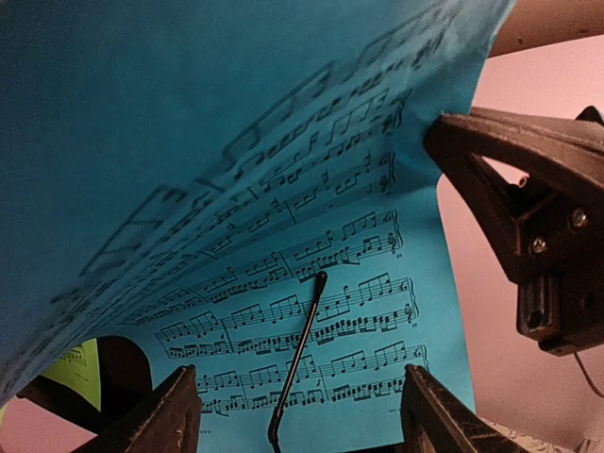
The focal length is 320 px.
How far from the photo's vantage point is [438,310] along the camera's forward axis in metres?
0.160

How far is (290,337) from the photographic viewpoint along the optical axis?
0.578ft

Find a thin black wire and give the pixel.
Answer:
[299,350]

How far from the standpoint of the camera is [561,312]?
9.6 cm

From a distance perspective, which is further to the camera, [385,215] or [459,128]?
[385,215]

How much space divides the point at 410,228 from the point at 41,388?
36.0 cm

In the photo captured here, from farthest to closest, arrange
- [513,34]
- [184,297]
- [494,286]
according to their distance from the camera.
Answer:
1. [513,34]
2. [494,286]
3. [184,297]

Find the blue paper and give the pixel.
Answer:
[283,189]

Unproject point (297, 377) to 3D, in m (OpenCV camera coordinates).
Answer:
(-0.001, 0.091, 0.172)

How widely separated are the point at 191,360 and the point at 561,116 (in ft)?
2.560

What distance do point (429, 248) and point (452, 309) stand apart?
0.120ft

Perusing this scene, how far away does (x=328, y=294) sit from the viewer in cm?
17.4

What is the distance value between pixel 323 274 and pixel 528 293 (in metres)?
0.105

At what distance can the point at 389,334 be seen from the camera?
165 millimetres

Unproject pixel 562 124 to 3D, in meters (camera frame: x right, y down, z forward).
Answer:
(0.100, -0.037, 0.090)

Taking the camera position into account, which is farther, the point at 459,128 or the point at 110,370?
the point at 110,370

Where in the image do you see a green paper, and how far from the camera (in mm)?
(85, 363), 213 mm

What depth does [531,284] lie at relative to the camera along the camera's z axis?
11.0cm

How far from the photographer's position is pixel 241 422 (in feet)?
0.567

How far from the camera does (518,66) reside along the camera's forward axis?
575 mm
